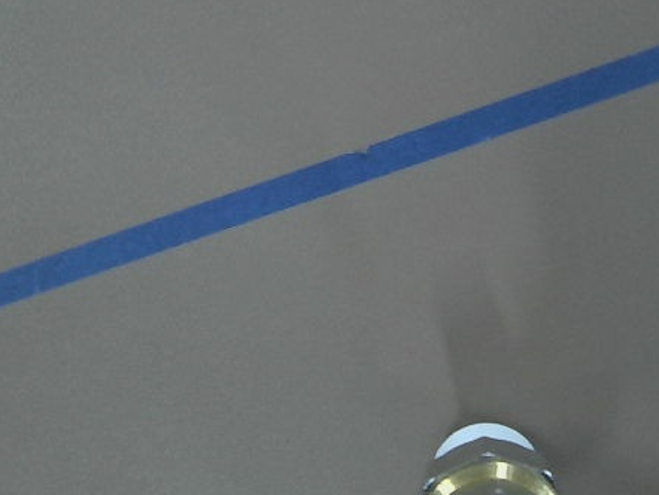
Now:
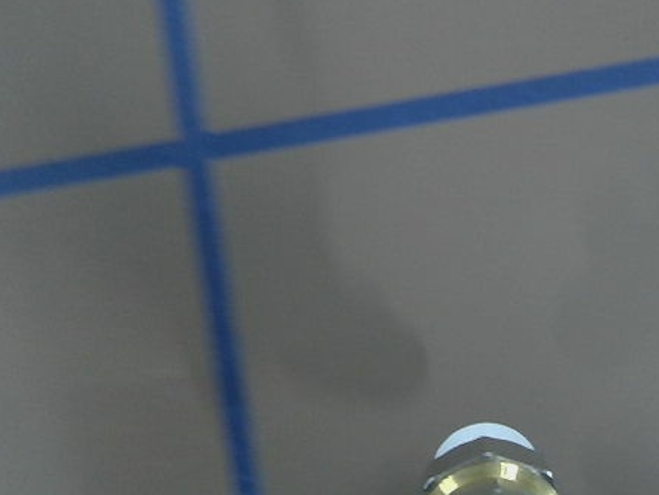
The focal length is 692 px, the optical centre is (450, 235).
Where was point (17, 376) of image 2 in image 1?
[592, 338]
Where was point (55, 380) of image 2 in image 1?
[642, 336]
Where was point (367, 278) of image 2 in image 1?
out of view
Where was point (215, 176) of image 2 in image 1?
out of view
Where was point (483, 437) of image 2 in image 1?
moved
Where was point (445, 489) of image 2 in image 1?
moved
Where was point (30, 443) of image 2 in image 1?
[617, 421]
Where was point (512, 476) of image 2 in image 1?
moved
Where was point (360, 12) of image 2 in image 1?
out of view
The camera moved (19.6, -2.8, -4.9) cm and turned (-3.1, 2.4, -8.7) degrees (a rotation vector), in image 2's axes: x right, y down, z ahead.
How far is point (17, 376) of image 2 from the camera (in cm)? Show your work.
Same point in image 1: (592, 338)
Lens distortion: small
Without the rotation = (592, 338) rotated by (3.1, -2.4, 8.7) degrees = (547, 317)
Shift in x = 547 - 17 = 530 px
Pixels from centre = 547 - 450 = 97 px
Depth = (focal length * move right - pixels from centre * move ahead) / shift = (692 * 19.6 - 97 * (-4.9)) / 530 = (13563.2 - (-475.3)) / 530 = 14038.5 / 530 = 26.5 cm
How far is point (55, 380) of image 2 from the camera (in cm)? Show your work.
Same point in image 1: (642, 336)
Lens distortion: small
Without the rotation = (642, 336) rotated by (3.1, -2.4, 8.7) degrees = (596, 322)
Shift in x = 596 - 55 = 541 px
Pixels from centre = 596 - 450 = 146 px
Depth = (focal length * move right - pixels from centre * move ahead) / shift = (692 * 19.6 - 146 * (-4.9)) / 541 = (13563.2 - (-715.4)) / 541 = 14278.6 / 541 = 26.4 cm
